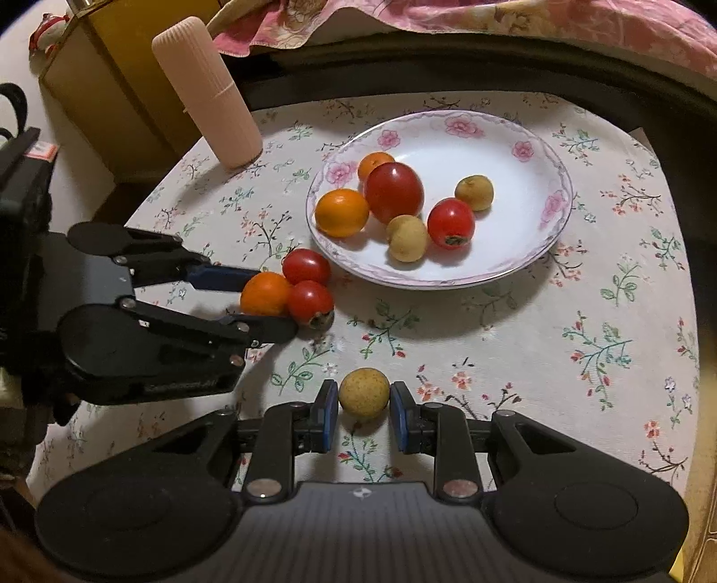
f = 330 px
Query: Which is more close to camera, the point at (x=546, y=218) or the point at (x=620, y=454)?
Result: The point at (x=620, y=454).
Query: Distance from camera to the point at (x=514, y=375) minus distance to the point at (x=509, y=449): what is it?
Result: About 96 mm.
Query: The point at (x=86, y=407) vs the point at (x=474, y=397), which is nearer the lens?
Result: The point at (x=474, y=397).
